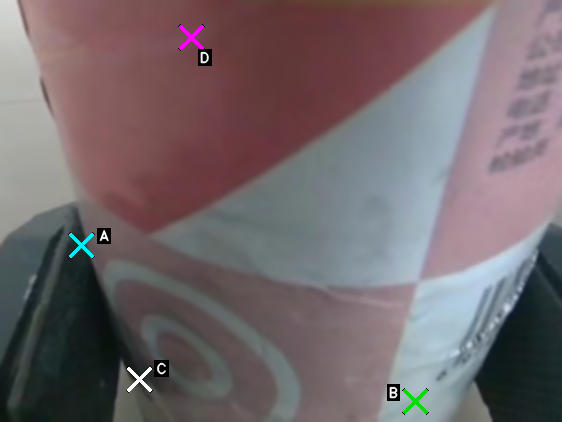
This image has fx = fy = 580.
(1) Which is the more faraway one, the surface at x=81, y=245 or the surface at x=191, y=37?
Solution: the surface at x=81, y=245
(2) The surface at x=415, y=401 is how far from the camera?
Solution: 67 mm
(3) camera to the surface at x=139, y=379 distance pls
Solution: 74 mm
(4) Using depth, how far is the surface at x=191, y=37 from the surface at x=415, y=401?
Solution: 46 mm
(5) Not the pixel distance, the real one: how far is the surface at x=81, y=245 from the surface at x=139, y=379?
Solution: 18 mm
